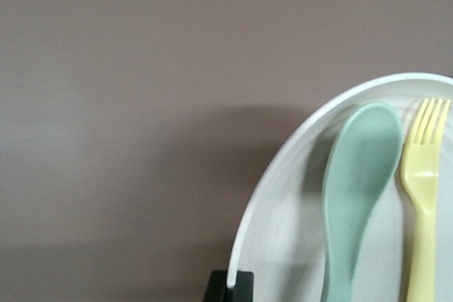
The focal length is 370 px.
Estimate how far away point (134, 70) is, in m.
0.25
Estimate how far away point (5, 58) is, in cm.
23.5
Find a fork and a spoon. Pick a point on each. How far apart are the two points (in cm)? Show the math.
Fork: at (421, 147), depth ≈ 19.0 cm
Spoon: at (365, 151), depth ≈ 17.8 cm
Offset in the image plane ≈ 3.3 cm
Depth offset = 19.0 - 17.8 = 1.2 cm
Distance = √(offset in the image plane² + depth offset²) = √(3.3² + 1.2²) = 3.5 cm
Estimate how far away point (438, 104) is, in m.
0.18
